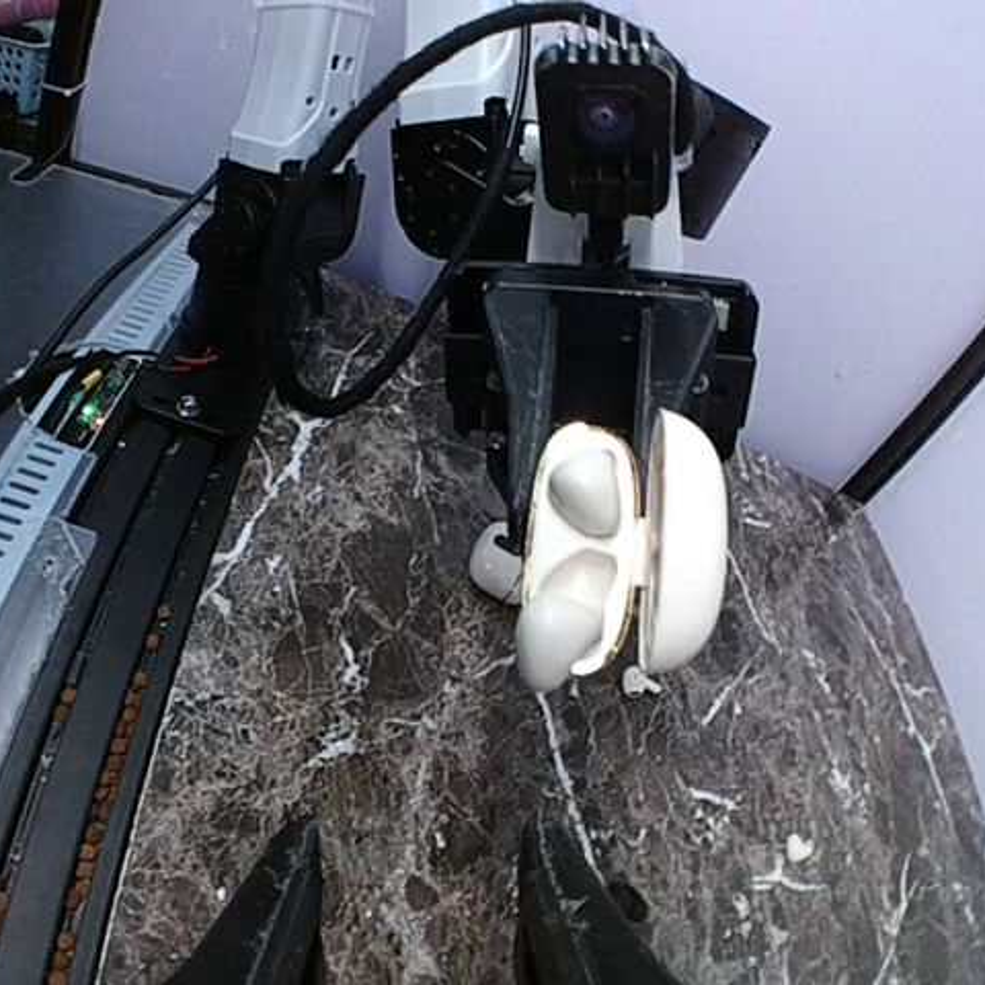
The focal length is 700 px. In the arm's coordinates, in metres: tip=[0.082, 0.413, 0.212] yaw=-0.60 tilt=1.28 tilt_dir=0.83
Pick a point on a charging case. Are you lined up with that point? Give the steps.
Charging case: at (622, 553)
Where the gripper would land, going straight down: (214, 971)
Gap right in the image: about 0.039 m
Gap up in the image: about 0.060 m
Image right, in the arm's axes = (cos(yaw), sin(yaw)) = (cos(-0.60), sin(-0.60)) = (0.825, -0.565)
Image up, in the arm's axes = (-sin(yaw), cos(yaw)) = (0.565, 0.825)
Move = gap right * image right + gap up * image up = 0.039 * (0.825, -0.565) + 0.060 * (0.565, 0.825) = (0.066, 0.027) m
Target = tip + move = (0.082, 0.413) + (0.066, 0.027) = (0.148, 0.440) m
Length of the move = sqrt(0.066^2 + 0.027^2) = 0.071 m
Lined up (within 0.02 m)? 0.071 >= 0.02, so no
